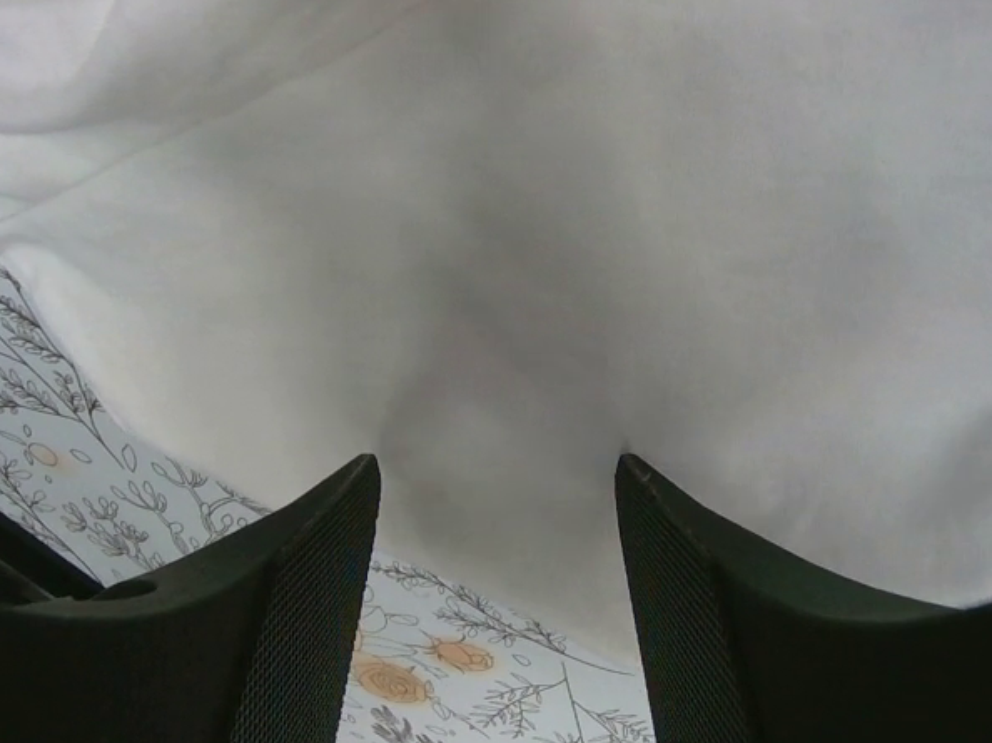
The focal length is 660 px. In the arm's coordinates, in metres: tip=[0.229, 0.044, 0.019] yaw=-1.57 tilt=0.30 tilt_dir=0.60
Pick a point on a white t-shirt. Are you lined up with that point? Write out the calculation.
White t-shirt: pixel (635, 224)
Spot straight below the gripper: (502, 442)
Offset right in the image: about 0.024 m
Offset up in the image: about 0.057 m
Image right, in the arm's axes = (cos(yaw), sin(yaw)) = (cos(-1.57), sin(-1.57)) = (0.001, -1.000)
Image up, in the arm's axes = (-sin(yaw), cos(yaw)) = (1.000, 0.001)
Move = offset right * image right + offset up * image up = 0.024 * (0.001, -1.000) + 0.057 * (1.000, 0.001) = (0.057, -0.024) m
Goal = tip + move = (0.229, 0.044) + (0.057, -0.024) = (0.286, 0.020) m
Length of the move = sqrt(0.057^2 + (-0.024)^2) = 0.062 m
Lined up (within 0.02 m)? 0.062 >= 0.02, so no
